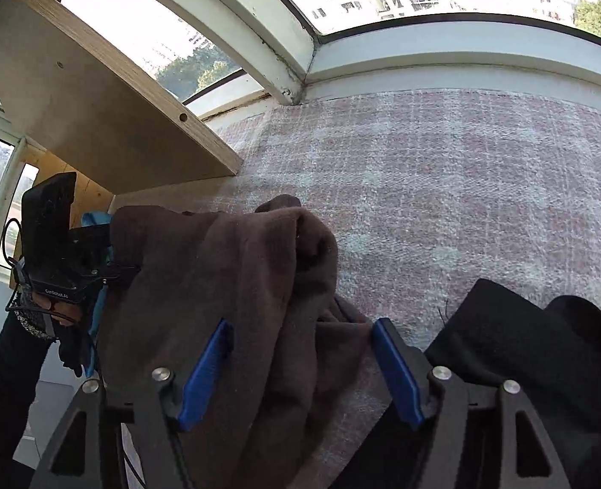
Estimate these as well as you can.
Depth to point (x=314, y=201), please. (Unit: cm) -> 18.3 cm
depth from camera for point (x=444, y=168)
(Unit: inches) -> 5.3 in
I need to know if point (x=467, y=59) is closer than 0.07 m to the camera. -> Nope
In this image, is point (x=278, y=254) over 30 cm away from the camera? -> Nope
